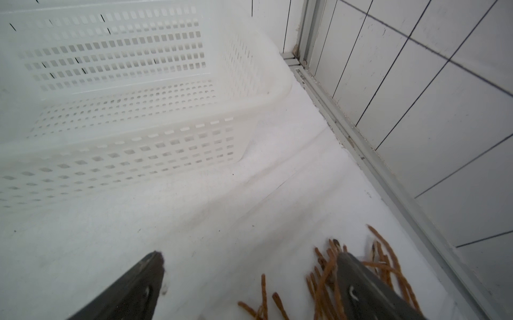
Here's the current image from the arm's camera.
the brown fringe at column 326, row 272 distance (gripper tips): 9 cm
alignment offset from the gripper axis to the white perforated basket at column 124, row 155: left: 11 cm; up: 2 cm
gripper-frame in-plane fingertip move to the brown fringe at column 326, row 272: right: 6 cm; down: 6 cm
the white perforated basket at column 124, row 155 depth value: 15 cm
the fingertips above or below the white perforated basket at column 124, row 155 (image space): below
